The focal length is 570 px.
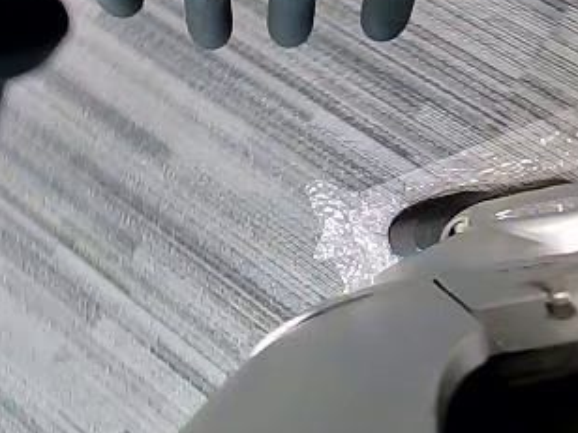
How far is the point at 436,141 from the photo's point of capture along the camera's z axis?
54.4 centimetres

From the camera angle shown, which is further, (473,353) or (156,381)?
(156,381)

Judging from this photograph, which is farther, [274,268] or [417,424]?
[274,268]

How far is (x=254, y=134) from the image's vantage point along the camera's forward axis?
575 millimetres

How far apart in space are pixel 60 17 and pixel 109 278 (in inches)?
23.43

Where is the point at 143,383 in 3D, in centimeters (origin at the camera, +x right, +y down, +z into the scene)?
(-15.9, 18.0, 62.1)

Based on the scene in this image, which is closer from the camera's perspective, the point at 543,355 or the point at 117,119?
the point at 543,355

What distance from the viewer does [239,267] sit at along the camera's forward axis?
59.3 centimetres

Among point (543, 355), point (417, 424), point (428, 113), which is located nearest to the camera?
point (417, 424)

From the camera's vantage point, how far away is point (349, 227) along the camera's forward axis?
0.565m

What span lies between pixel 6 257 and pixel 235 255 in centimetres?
28.1

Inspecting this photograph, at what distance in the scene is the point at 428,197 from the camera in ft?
1.806

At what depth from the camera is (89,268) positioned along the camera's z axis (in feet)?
2.058

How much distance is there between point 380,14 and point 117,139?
506mm

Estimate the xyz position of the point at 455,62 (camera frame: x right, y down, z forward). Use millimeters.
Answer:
(156, -146, 536)

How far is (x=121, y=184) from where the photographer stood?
0.613 metres

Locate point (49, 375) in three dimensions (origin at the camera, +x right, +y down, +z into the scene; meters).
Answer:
(-0.273, 0.181, 0.644)

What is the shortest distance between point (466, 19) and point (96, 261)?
458 millimetres

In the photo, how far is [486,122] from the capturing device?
1.754 ft

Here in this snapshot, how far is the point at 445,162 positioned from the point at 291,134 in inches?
5.91

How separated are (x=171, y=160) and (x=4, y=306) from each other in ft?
0.889

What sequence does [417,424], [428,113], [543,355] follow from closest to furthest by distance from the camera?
[417,424]
[543,355]
[428,113]

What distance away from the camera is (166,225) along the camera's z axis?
1.988 ft
